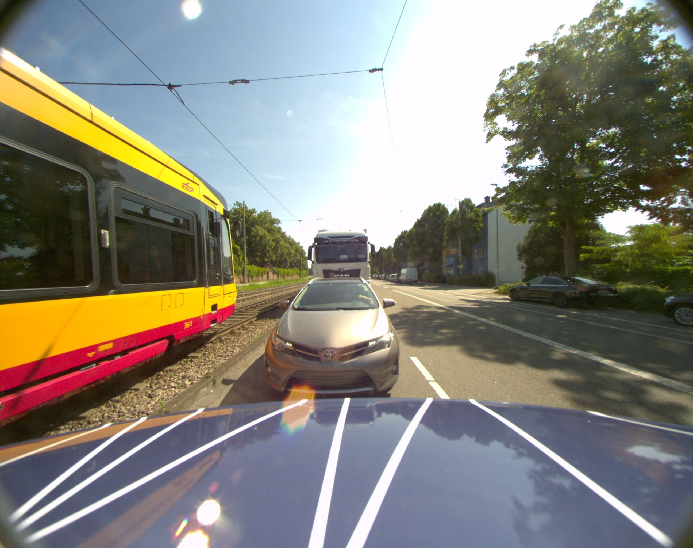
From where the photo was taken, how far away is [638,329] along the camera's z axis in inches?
283

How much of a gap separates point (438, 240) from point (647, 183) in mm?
29274

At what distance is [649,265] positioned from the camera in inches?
581

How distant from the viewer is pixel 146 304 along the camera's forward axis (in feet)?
10.6

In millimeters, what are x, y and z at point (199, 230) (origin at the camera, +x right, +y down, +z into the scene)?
(-3039, -935, 4975)

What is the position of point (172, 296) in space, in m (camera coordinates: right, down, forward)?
(-2.72, 0.31, 3.76)

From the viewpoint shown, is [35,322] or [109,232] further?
[109,232]

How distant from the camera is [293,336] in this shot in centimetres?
318

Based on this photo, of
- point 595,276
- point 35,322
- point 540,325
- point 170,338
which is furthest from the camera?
point 595,276

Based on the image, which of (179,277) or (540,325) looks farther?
(540,325)

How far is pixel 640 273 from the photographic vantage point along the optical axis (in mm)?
13646

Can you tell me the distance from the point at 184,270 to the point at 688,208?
39.0m

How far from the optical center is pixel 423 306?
11661mm

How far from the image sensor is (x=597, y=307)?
11.1 meters

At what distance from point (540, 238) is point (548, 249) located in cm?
128

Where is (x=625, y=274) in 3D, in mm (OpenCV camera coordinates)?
(16377, -137, 14370)

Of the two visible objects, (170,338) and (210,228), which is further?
(210,228)

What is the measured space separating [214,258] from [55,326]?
2856 mm

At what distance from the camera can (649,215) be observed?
22140 mm

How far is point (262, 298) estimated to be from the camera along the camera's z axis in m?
17.4

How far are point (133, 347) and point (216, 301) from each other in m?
2.10

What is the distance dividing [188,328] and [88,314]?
71.4 inches

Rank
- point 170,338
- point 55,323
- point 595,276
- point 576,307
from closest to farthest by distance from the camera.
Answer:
point 55,323 < point 170,338 < point 576,307 < point 595,276
